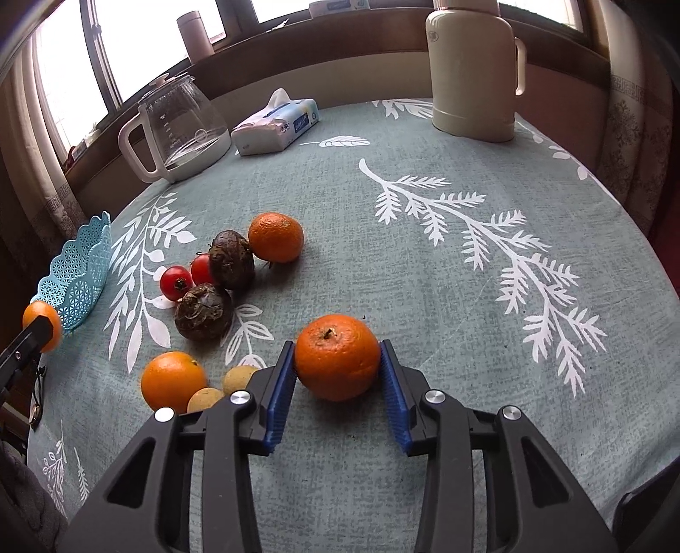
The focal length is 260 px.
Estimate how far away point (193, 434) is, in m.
0.062
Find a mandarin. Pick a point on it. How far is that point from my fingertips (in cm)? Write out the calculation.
Where the fingertips would meet: at (340, 353), depth ≈ 12.9 cm
Mandarin: at (338, 362), depth ≈ 10.3 cm
Forward = object depth − fingertip depth = 10.3 − 12.9 = -2.6 cm
Right of the fingertips ≈ -0.1 cm
Down from the fingertips ≈ -0.3 cm
Distance = √(forward² + right² + down²) = √((-2.6)² + (-0.1)² + (-0.3)²) = 2.6 cm
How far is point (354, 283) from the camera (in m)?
0.162
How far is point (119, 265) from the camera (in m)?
0.258
